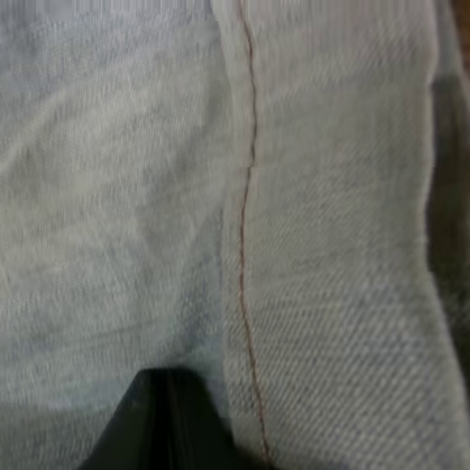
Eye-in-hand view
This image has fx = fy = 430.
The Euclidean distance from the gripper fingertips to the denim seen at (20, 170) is 2.3 inches.
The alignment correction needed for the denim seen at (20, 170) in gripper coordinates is 1.3 inches to the left and 1.8 inches up.
